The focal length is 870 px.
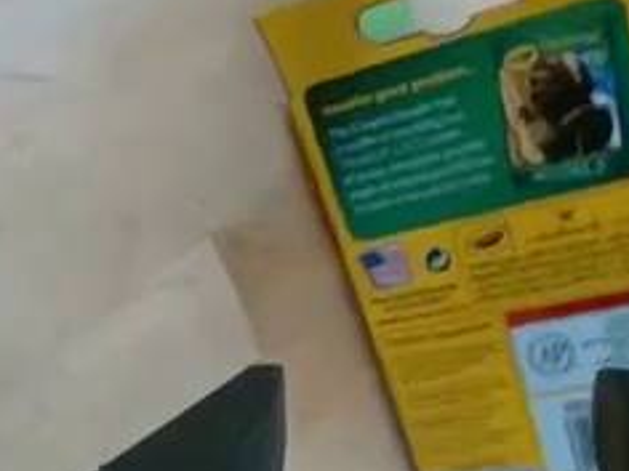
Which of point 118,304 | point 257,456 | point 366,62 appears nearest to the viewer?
point 257,456

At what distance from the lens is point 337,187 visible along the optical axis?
0.18 metres

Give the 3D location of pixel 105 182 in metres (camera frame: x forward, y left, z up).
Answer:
(0.146, 0.035, 0.009)

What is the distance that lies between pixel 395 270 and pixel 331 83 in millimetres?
40

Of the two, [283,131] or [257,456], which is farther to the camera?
[283,131]

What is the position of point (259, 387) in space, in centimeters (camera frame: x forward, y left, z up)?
(9.9, 0.6, -1.7)

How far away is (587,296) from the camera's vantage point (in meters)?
0.17

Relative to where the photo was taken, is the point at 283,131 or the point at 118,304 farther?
the point at 283,131

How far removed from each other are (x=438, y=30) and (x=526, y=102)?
21 mm

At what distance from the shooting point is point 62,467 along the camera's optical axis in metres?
0.14

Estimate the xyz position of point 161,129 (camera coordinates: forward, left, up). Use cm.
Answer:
(15.5, 2.7, 1.9)

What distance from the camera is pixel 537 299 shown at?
0.558 feet

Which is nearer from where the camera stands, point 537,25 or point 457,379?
point 537,25

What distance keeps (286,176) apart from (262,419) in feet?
0.30

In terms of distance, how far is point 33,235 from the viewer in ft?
0.45

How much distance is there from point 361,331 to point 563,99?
0.219 feet

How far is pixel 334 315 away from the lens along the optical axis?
184 millimetres

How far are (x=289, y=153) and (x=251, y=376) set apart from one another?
0.08 m

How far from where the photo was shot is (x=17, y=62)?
136 mm

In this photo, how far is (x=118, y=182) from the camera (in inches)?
5.81

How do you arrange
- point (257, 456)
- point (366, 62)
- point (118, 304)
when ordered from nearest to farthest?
point (257, 456)
point (118, 304)
point (366, 62)

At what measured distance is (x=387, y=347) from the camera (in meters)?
0.19

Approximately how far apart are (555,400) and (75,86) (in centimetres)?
11.1
